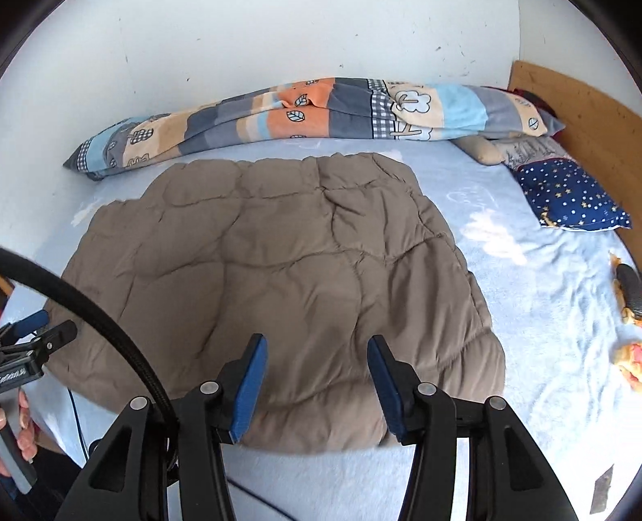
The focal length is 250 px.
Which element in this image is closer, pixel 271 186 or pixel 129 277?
pixel 129 277

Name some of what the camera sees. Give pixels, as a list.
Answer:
- starry navy pillow (573, 198)

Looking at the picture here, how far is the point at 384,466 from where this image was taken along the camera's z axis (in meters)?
0.155

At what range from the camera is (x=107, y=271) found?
188 mm

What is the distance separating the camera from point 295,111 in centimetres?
61.2

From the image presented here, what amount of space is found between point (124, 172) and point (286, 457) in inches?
41.66

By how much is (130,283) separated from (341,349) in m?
0.186

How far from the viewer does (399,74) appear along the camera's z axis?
0.835 metres

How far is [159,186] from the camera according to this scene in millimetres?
257

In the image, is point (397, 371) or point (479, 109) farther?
point (479, 109)

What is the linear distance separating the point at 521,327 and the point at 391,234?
0.711ft

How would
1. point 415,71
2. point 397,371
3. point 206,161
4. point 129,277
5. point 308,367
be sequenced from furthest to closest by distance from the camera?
1. point 415,71
2. point 206,161
3. point 129,277
4. point 308,367
5. point 397,371

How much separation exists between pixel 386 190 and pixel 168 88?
131.2cm

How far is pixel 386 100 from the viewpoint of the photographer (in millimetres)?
561

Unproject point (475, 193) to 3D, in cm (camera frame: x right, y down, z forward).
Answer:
(31.8, -14.2, 43.5)

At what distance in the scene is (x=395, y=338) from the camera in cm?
14.8

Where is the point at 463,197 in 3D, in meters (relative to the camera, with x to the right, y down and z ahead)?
(0.279, -0.126, 0.424)

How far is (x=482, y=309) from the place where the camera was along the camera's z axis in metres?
0.158
